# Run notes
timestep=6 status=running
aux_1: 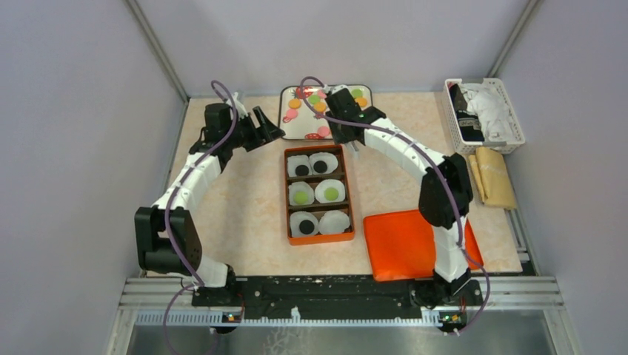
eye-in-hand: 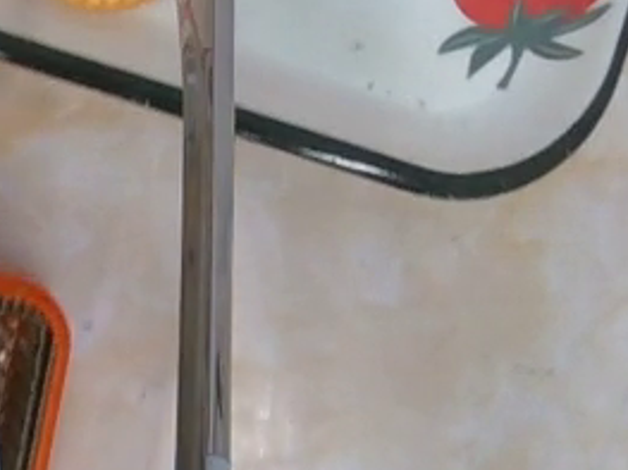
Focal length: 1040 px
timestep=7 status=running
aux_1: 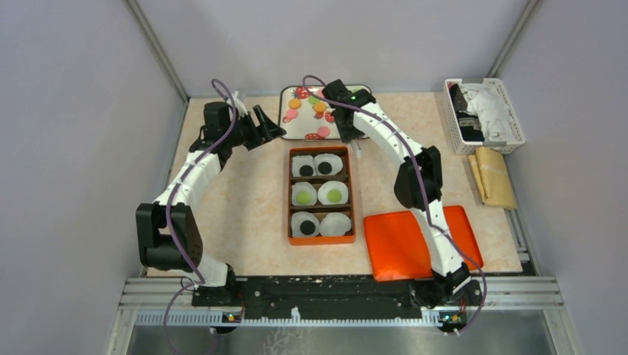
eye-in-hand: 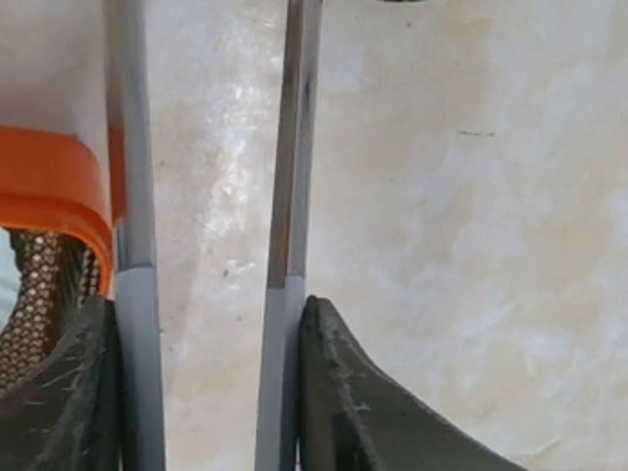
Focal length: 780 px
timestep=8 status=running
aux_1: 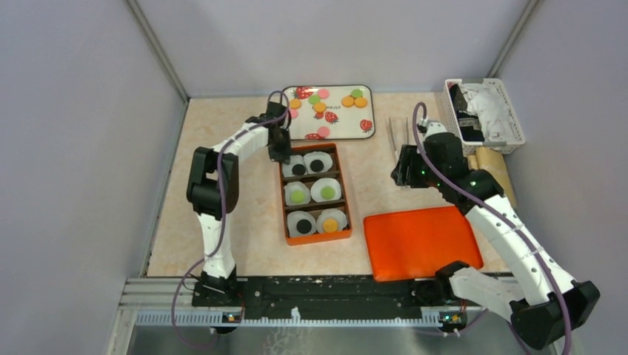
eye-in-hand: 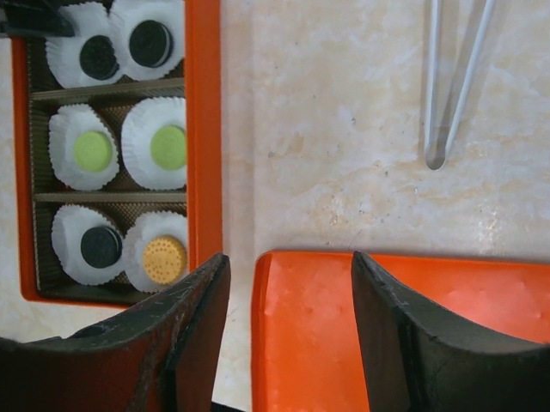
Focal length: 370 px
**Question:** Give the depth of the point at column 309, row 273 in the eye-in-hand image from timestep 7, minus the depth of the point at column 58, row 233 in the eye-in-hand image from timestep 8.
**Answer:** -15.8cm.

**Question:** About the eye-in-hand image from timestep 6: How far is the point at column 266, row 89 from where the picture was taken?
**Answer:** 27.9cm.

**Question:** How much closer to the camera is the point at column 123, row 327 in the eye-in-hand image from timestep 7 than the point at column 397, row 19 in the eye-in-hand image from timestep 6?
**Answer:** 17.0cm.

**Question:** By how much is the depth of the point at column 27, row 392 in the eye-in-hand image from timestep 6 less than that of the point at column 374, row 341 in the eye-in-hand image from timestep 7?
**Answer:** 5.6cm.

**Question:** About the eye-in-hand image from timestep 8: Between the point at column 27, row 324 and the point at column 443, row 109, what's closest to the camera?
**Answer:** The point at column 443, row 109.

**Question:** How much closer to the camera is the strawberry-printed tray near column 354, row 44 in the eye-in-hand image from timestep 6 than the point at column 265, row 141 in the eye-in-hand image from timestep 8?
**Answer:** 7.9cm.

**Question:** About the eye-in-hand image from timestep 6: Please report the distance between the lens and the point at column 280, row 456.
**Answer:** 28.7cm.

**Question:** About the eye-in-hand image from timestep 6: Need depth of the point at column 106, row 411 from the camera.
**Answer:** 27.2cm.

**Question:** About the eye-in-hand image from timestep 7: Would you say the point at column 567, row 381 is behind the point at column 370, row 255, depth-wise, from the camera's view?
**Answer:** Yes.

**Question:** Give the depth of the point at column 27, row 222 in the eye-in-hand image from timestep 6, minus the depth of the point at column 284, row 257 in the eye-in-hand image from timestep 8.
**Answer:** -9.7cm.

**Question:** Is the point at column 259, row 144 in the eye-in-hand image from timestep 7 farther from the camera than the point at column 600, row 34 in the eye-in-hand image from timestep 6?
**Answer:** No.

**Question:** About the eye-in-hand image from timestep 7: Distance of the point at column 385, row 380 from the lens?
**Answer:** 10.4cm.

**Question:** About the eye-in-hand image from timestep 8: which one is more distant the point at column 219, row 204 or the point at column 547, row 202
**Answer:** The point at column 219, row 204.

